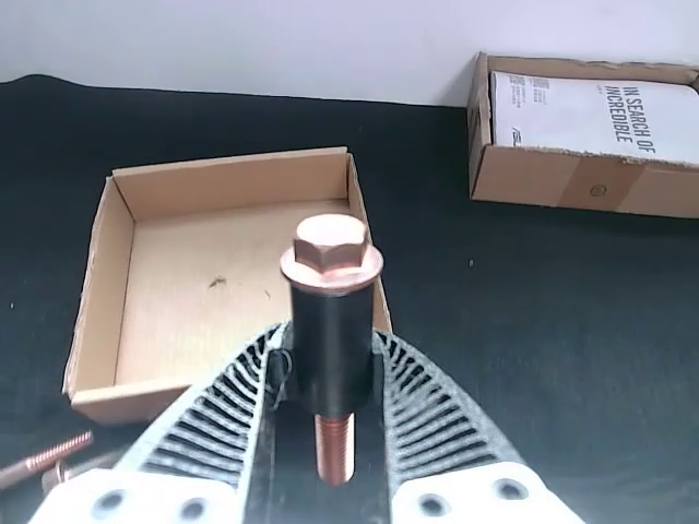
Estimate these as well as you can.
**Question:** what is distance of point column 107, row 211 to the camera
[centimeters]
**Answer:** I'd estimate 31.4 cm.

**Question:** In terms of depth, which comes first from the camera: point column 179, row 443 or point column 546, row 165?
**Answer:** Point column 179, row 443 is closer to the camera.

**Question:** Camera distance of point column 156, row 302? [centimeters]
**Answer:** I'd estimate 31.2 cm.

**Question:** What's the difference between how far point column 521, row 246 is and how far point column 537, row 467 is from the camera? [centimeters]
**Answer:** By about 9.0 cm.

